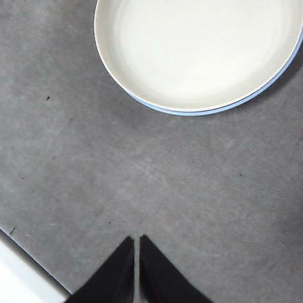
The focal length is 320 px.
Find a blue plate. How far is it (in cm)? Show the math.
Location: (186, 111)
Opposite edges: (100, 58), (294, 58)
Size in pixels = 294 - 100 = 194 px
True size ~ 18.4 cm
Distance = focal length * true size / size in pixels = 320 * 18.4 / 194 = 30.4 cm
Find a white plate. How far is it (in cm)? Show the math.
Location: (200, 49)
Opposite edges: (100, 58), (294, 58)
Size in pixels = 294 - 100 = 194 px
True size ~ 18.4 cm
Distance = focal length * true size / size in pixels = 320 * 18.4 / 194 = 30.4 cm
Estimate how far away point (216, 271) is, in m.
0.293
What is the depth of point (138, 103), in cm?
35.0
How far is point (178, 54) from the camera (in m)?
0.342
